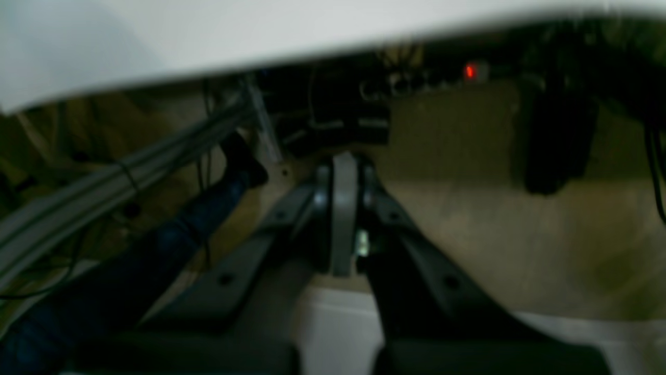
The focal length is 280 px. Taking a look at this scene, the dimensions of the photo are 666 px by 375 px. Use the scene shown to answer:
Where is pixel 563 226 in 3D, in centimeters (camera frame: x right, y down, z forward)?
(67.3, 10.7, 84.1)

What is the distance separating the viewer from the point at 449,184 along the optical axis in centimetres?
88.5

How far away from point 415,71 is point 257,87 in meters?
0.458

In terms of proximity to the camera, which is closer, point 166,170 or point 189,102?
point 166,170

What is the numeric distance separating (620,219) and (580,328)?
1.699 feet

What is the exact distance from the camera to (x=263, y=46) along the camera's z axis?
122 mm

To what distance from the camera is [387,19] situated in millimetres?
103

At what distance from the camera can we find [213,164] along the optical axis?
43.01 inches

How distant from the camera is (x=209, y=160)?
108.6 cm

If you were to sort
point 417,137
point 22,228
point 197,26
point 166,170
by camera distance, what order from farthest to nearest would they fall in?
point 417,137 → point 166,170 → point 22,228 → point 197,26

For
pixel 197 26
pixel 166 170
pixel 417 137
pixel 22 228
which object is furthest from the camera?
pixel 417 137

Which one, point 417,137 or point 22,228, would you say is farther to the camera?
point 417,137

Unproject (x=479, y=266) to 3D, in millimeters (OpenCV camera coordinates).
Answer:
(503, 272, 1004)

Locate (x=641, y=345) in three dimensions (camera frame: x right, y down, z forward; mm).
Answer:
(1048, 535, 951)

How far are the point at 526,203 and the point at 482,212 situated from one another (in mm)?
121

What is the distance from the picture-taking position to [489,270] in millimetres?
999

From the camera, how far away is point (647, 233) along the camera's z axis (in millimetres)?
784

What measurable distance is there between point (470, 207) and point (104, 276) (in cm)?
96.1

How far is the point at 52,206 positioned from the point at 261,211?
2.487ft

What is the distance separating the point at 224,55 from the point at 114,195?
1.642 ft

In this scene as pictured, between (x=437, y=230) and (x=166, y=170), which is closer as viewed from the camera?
(x=166, y=170)

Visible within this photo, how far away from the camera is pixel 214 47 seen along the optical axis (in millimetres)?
128

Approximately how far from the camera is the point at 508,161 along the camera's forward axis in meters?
0.796
